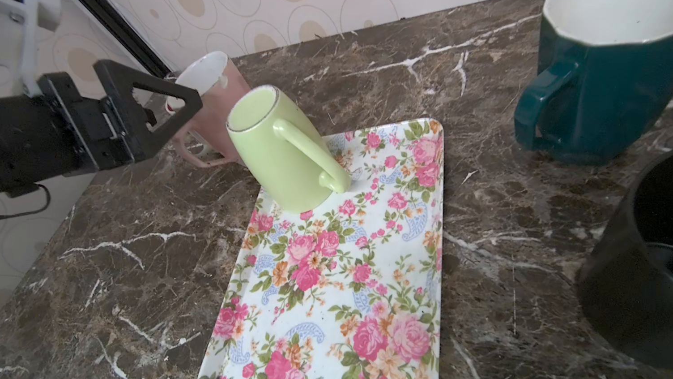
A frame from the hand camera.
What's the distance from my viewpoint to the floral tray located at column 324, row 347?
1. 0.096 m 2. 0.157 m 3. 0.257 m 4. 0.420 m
3
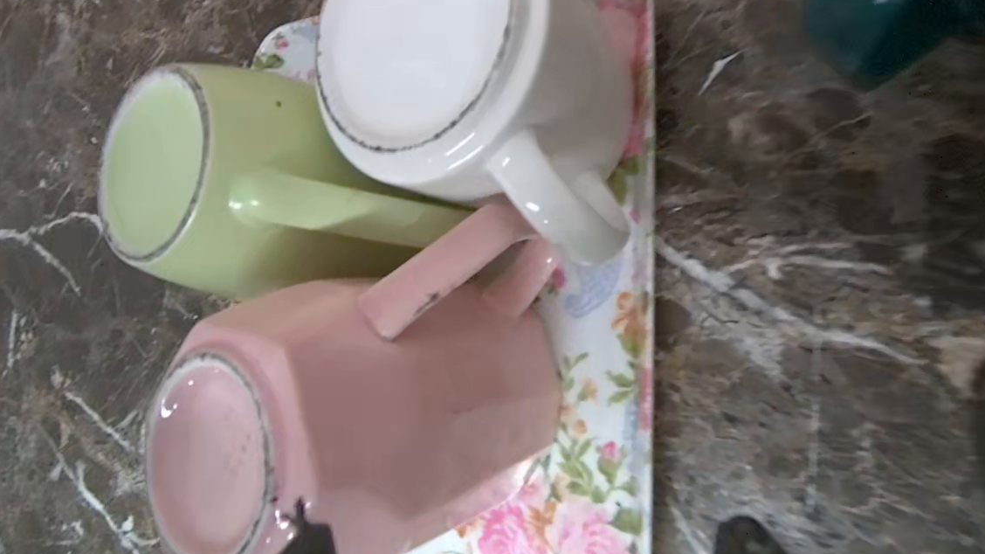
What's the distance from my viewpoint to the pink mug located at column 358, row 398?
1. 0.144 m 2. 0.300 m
1
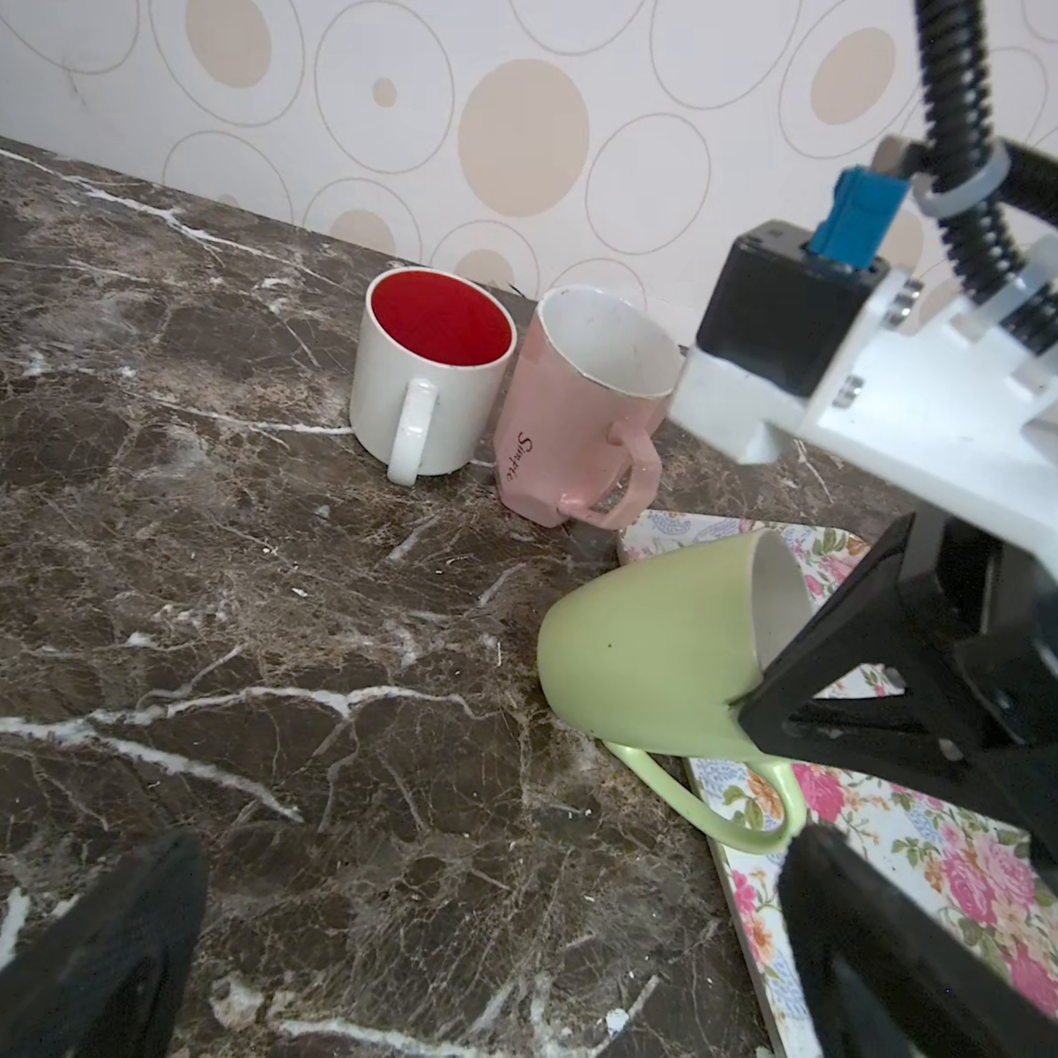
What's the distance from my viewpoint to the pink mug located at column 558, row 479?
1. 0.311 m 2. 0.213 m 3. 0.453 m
1
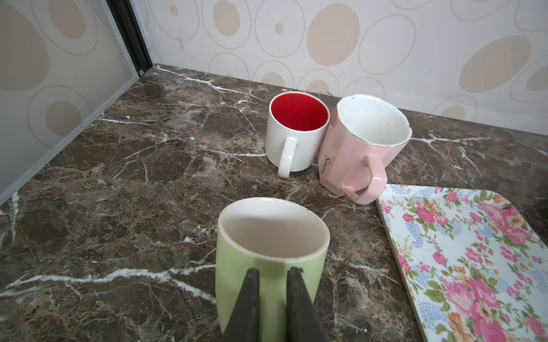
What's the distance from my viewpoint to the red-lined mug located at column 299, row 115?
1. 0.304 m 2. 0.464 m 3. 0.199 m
1
